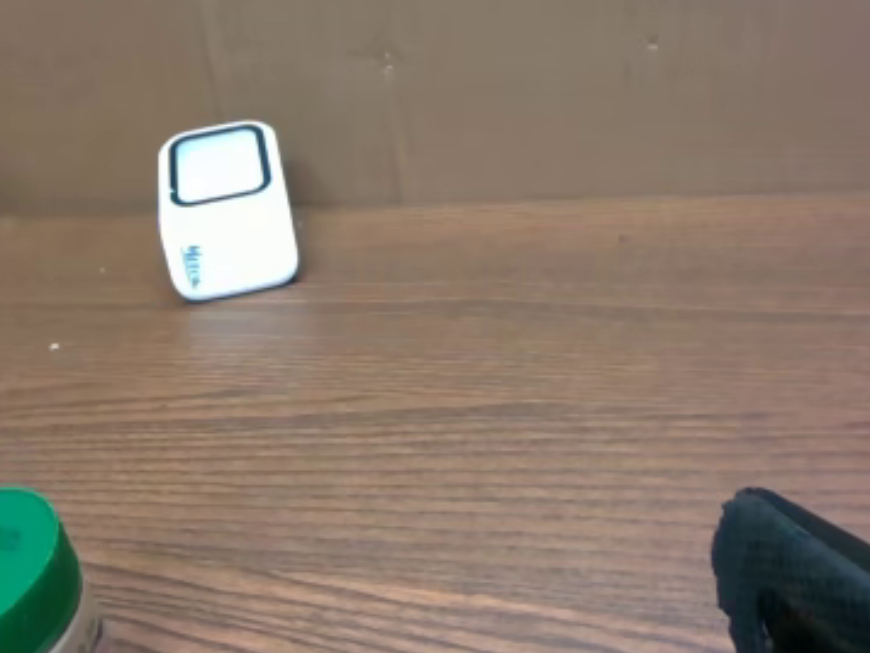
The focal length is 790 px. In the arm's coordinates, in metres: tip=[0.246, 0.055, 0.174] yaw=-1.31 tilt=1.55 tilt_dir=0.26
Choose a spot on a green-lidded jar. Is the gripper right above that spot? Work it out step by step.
Green-lidded jar: pixel (13, 620)
Going straight down, the gripper lands: below the picture
Gap right in the picture: about -0.110 m
Gap up in the picture: about 0.083 m
Picture right, in the arm's axes = (cos(yaw), sin(yaw)) = (cos(-1.31), sin(-1.31)) = (0.258, -0.966)
Picture up, in the arm's axes = (-sin(yaw), cos(yaw)) = (0.966, 0.258)
Move = gap right * picture right + gap up * picture up = -0.110 * (0.258, -0.966) + 0.083 * (0.966, 0.258) = (0.052, 0.128) m
Goal = tip + move = (0.246, 0.055) + (0.052, 0.128) = (0.298, 0.183) m
Length of the move = sqrt(0.052^2 + 0.128^2) = 0.138 m
Lined up (within 0.02 m)? 0.138 >= 0.02, so no
